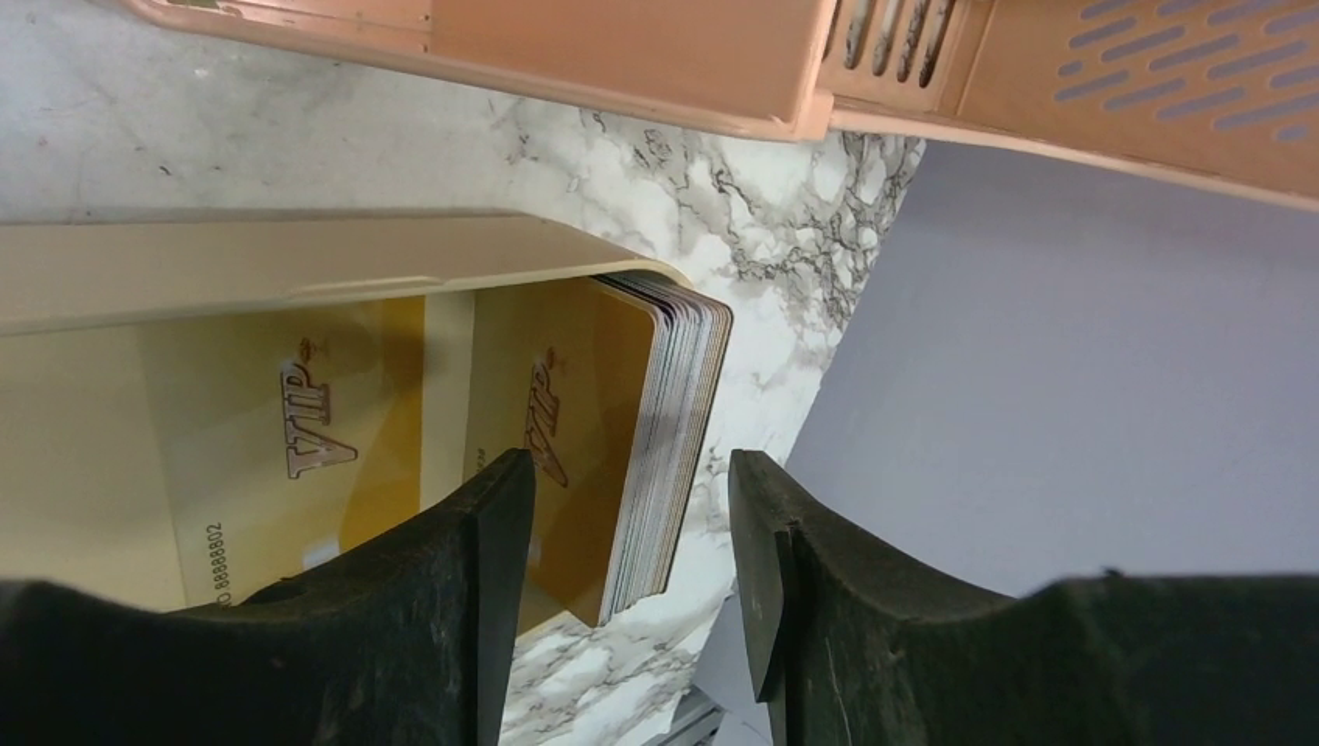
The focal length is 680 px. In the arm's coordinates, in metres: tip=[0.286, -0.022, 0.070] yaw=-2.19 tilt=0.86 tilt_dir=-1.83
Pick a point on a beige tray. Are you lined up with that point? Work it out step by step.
Beige tray: pixel (1161, 89)
Spot straight below the gripper: (622, 453)
Gap right in the image: about 0.257 m
Gap up in the image: about 0.044 m
Image right, in the arm's axes = (cos(yaw), sin(yaw)) = (cos(-2.19), sin(-2.19)) = (-0.580, -0.814)
Image up, in the arm's axes = (-sin(yaw), cos(yaw)) = (0.814, -0.580)
Move = gap right * image right + gap up * image up = 0.257 * (-0.580, -0.814) + 0.044 * (0.814, -0.580) = (-0.113, -0.235) m
New position = tip + move = (0.286, -0.022) + (-0.113, -0.235) = (0.173, -0.257) m
Length of the move = sqrt((-0.113)^2 + (-0.235)^2) = 0.261 m
Lined up (within 0.02 m)? 0.261 >= 0.02, so no
